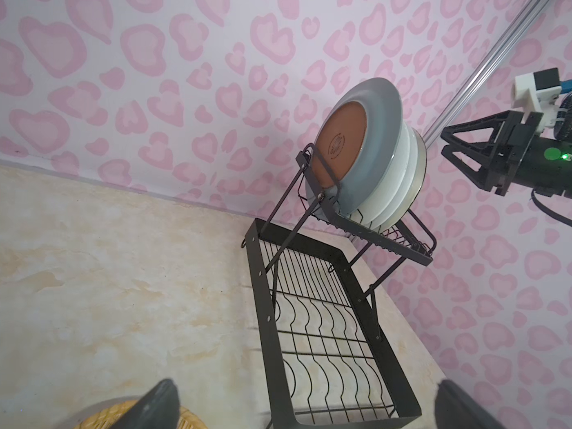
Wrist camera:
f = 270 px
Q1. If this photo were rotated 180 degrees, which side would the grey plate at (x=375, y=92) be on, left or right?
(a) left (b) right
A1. (a)

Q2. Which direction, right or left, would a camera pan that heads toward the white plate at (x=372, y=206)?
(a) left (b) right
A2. (b)

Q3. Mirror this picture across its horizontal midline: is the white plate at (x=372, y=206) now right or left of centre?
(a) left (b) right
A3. (b)

